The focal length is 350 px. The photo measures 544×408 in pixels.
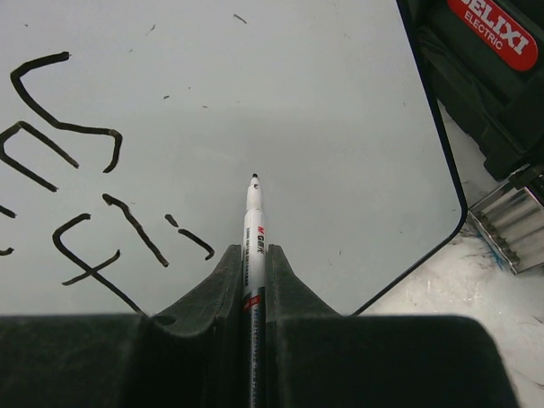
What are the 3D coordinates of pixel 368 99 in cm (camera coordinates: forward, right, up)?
(20.3, 5.6, 6.0)

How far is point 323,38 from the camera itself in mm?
177

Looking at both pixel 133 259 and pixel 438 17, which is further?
pixel 438 17

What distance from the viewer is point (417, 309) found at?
0.306 metres

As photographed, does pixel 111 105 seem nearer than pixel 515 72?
Yes

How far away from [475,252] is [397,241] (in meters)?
0.091

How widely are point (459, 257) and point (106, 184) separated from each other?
0.950 feet

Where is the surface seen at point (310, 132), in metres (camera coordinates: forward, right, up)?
(0.199, 0.021, 0.040)

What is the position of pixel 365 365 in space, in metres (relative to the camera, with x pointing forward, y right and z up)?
(0.034, 0.009, -0.016)

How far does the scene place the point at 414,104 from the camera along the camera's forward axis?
21.7 cm

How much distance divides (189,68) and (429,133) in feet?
0.524

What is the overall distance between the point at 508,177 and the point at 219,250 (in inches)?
8.32

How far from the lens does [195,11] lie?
15.1 centimetres

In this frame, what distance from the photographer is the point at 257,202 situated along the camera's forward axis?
0.541 ft

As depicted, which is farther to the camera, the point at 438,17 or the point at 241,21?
the point at 438,17

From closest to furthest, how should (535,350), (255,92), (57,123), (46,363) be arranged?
1. (46,363)
2. (57,123)
3. (255,92)
4. (535,350)

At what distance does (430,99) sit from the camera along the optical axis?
220 mm

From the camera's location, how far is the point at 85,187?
168mm

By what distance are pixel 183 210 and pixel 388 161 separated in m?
0.134

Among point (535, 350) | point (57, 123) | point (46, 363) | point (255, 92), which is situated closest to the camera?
point (46, 363)

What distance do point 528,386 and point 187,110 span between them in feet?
1.064

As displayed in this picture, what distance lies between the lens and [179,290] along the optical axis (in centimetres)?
21.6

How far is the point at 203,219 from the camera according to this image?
0.653 ft
